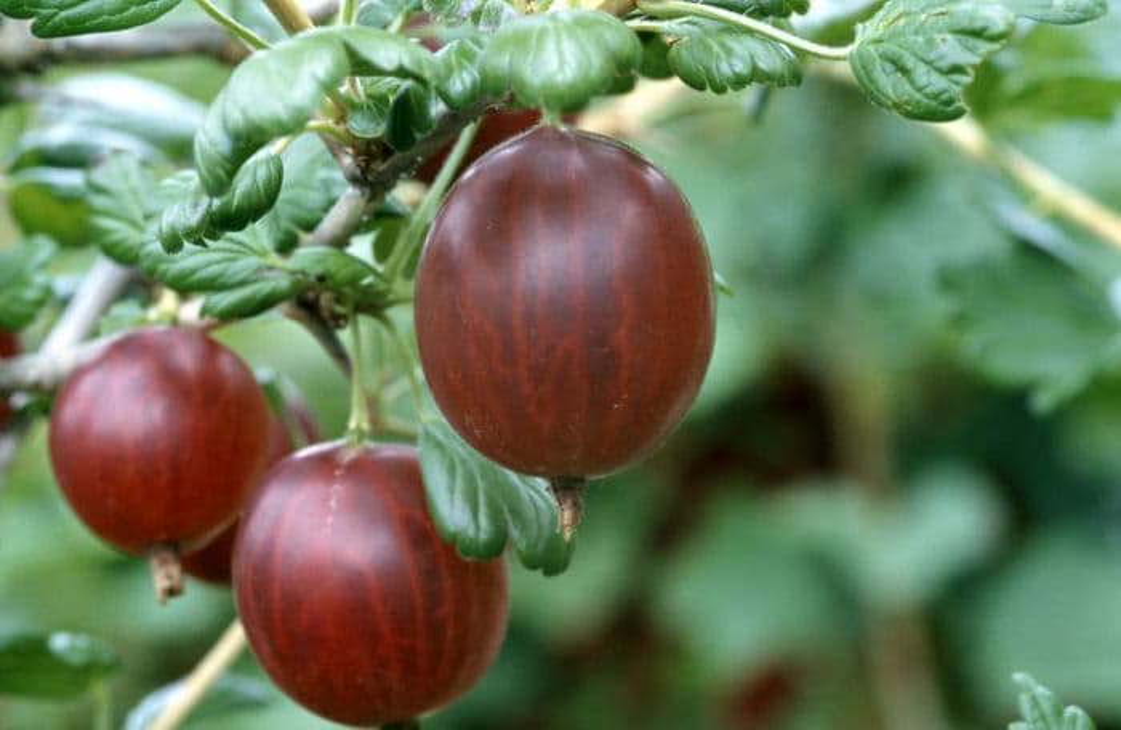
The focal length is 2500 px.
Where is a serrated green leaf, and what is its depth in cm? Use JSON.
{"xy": [292, 90], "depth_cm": 16.2}
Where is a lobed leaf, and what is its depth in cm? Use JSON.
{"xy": [559, 58], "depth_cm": 16.4}
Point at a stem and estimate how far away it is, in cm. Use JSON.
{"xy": [428, 205], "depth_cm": 20.6}
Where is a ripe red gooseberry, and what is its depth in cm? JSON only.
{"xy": [566, 306], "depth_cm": 17.2}
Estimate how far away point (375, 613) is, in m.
0.197
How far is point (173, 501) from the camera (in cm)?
21.7
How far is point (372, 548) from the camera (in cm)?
19.7
